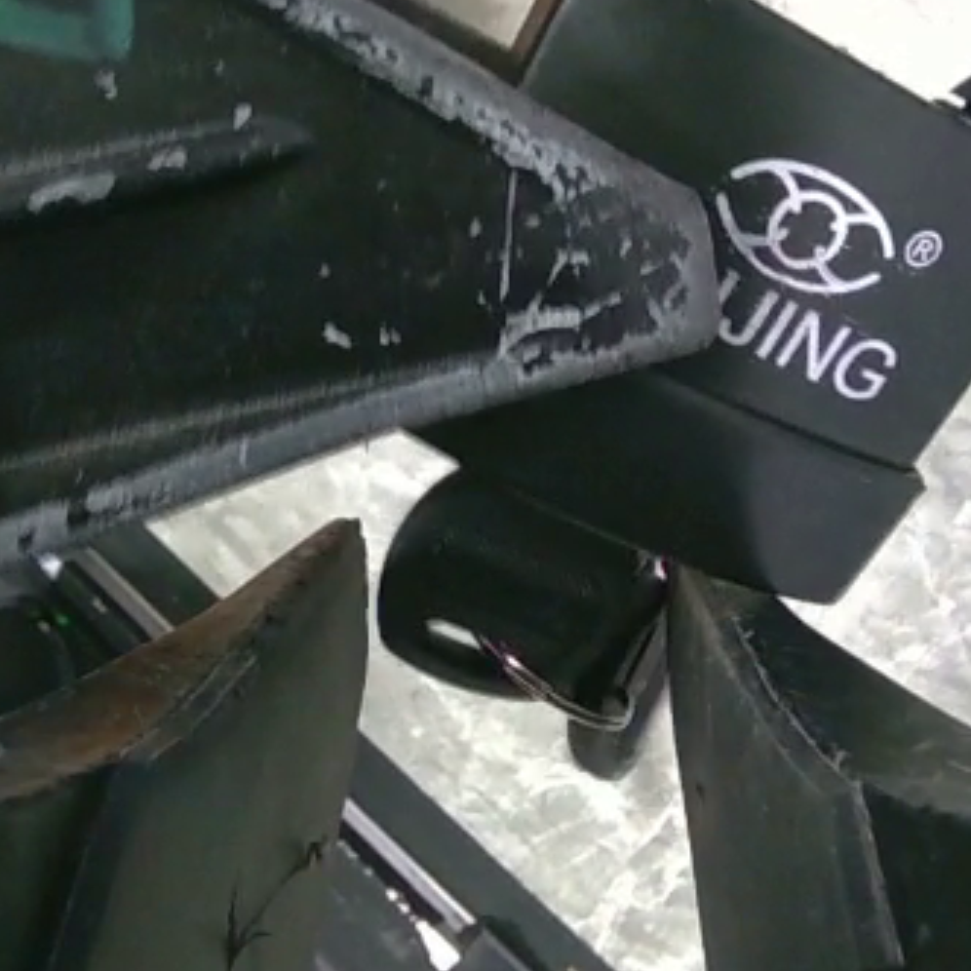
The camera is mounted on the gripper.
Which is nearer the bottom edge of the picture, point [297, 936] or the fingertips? point [297, 936]
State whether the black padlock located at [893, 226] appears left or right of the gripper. right
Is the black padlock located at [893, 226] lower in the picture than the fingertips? no
